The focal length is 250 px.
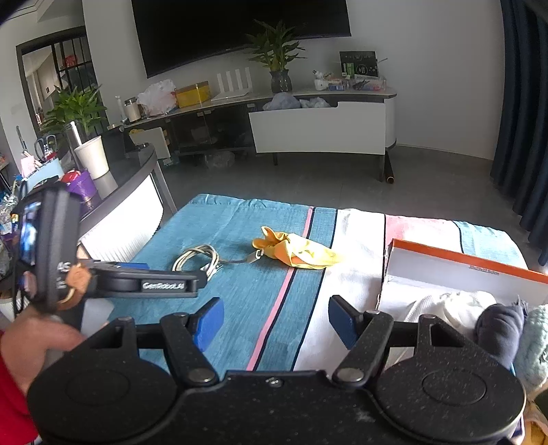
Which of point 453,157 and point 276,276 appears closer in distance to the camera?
point 276,276

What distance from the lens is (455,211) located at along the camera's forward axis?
2.894 feet

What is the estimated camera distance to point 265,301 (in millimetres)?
262

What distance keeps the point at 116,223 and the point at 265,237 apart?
42.7 cm

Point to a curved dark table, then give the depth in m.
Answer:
(130, 170), 0.528 m

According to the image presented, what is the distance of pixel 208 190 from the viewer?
128.7cm

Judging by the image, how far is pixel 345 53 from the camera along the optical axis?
0.983 meters

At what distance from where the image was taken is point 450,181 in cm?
105.2

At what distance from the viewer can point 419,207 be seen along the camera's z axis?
94.0 centimetres

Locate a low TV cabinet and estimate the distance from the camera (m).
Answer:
[319,134], 0.986 m

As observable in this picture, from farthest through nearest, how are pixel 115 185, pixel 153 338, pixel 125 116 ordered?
pixel 125 116 > pixel 115 185 > pixel 153 338

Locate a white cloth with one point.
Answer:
[455,308]

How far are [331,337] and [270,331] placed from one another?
0.195 ft

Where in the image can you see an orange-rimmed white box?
(462,270)

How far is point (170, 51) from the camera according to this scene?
3.818 ft

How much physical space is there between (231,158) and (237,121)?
29.8cm

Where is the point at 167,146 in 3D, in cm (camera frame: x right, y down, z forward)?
(-62.8, -54.6, 131.4)

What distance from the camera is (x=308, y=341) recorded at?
0.215 metres

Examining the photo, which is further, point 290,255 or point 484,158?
point 484,158

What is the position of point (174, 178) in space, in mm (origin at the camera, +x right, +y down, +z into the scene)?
(-638, -390, 1484)

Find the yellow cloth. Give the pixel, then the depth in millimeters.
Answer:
(298, 251), 284 millimeters

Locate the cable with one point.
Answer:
(199,259)

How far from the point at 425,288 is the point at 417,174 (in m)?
1.142
